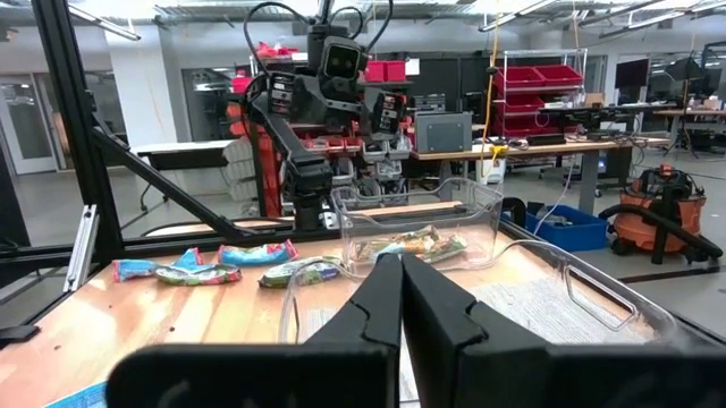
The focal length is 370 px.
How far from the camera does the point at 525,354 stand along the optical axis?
0.132 feet

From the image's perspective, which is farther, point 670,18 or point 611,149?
point 670,18

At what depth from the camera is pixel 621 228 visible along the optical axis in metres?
2.46

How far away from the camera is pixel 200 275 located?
1.771 ft

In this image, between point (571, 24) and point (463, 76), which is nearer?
point (463, 76)

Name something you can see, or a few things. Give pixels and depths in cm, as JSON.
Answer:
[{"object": "tan bar", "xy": [414, 245], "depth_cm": 57.2}]

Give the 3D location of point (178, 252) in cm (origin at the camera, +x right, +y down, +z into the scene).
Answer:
(-33.5, 8.4, 65.2)

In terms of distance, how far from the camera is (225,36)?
4.56 meters

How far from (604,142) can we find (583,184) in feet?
1.39

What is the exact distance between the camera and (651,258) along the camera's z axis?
2320 millimetres

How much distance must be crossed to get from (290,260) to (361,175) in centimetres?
178.0

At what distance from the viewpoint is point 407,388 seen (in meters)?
0.33

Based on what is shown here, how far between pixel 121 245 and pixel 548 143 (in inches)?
103.11

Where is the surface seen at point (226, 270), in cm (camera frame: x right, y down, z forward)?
(-21.0, 9.8, 55.0)

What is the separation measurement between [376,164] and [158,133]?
3641 millimetres

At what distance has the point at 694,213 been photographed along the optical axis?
87.65 inches

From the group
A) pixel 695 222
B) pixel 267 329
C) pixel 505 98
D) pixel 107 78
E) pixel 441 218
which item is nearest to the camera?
pixel 267 329

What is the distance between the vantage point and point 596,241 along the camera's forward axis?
251.9cm
